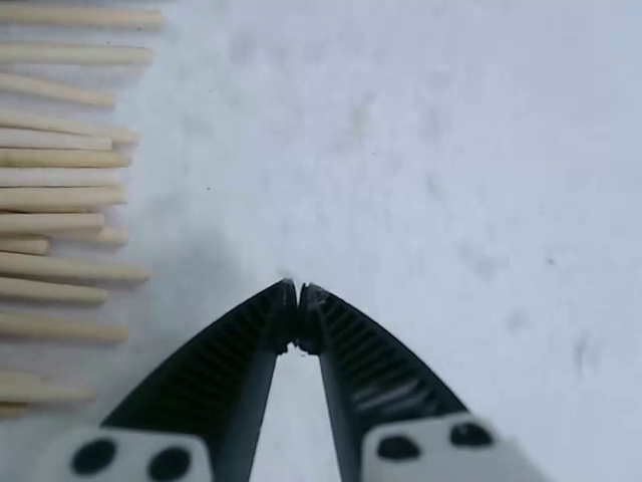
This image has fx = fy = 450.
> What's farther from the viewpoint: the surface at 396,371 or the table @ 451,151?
the table @ 451,151
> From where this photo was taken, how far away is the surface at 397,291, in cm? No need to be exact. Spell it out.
seventeen centimetres
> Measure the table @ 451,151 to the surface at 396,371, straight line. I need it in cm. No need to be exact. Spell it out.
twelve centimetres
